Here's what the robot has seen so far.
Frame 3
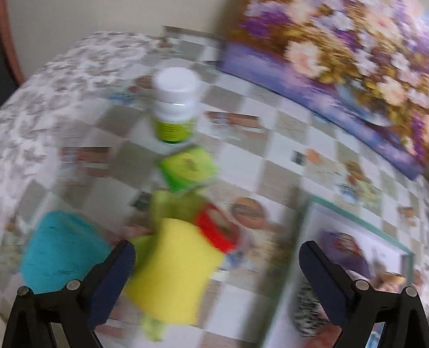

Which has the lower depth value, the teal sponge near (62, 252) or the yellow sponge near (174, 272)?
The nearer one is the teal sponge.
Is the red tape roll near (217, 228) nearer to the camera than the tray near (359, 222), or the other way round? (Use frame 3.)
Closer: the red tape roll
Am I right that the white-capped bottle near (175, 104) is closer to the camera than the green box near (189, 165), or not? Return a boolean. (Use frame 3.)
True
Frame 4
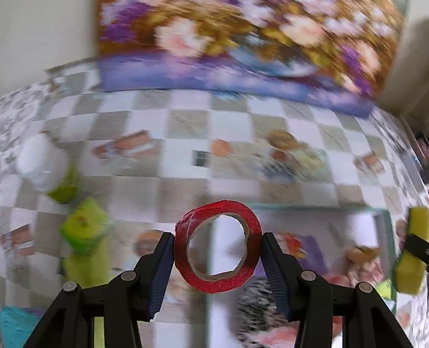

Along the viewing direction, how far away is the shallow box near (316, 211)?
Close to 25.7 centimeters.
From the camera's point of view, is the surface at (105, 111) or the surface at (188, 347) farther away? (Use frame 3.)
I'd go with the surface at (105, 111).
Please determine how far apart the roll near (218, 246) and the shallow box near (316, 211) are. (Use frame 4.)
Estimated: 14.6 centimeters.
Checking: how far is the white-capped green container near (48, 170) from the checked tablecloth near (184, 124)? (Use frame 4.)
Somewhere around 20.6 centimeters.
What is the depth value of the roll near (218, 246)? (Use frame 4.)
I'd estimate 22.6 centimeters.
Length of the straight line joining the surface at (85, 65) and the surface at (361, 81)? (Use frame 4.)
That's roughly 58.3 centimeters.
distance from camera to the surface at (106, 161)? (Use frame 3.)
25.5 centimeters, roughly.
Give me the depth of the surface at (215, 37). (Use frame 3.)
Approximately 38.3 centimeters.
